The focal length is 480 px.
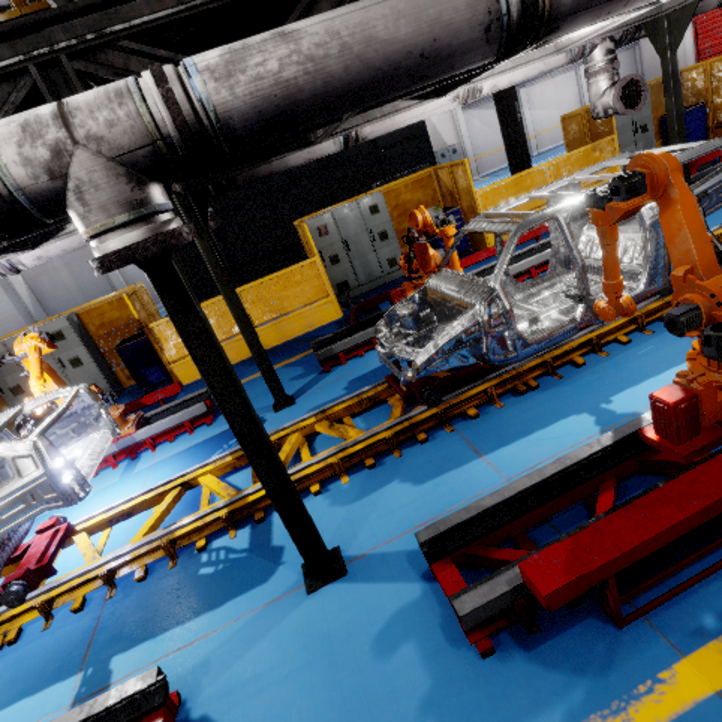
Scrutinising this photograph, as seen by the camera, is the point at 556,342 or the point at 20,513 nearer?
the point at 20,513

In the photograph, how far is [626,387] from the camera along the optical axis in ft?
16.0

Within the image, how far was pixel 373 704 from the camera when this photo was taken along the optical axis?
2.98m

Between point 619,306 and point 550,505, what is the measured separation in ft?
7.01

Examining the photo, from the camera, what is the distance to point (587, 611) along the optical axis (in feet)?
9.74

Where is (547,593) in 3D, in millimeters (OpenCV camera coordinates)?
(1002, 1246, 2512)

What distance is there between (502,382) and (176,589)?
13.4ft

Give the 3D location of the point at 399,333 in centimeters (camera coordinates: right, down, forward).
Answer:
(53, -37, 644)

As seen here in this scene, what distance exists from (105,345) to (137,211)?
430 inches

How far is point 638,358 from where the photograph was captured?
5254 millimetres

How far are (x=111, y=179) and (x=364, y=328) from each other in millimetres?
6629

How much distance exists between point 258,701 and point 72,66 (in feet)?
13.4

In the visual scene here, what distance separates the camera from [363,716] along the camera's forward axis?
2.94 meters

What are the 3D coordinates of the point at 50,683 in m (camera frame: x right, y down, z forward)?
(-2.63, 2.74, 4.20)

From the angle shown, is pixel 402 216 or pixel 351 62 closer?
pixel 351 62

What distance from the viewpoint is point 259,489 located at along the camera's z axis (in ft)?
17.3

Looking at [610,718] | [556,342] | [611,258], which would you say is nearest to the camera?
[610,718]

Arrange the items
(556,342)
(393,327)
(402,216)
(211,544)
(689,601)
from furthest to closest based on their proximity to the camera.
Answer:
(402,216), (393,327), (556,342), (211,544), (689,601)

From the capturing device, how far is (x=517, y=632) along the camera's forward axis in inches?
119

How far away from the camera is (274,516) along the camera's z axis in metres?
5.15

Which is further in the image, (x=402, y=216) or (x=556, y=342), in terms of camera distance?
(x=402, y=216)

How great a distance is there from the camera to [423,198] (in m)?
12.9

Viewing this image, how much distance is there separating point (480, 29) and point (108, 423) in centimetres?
556
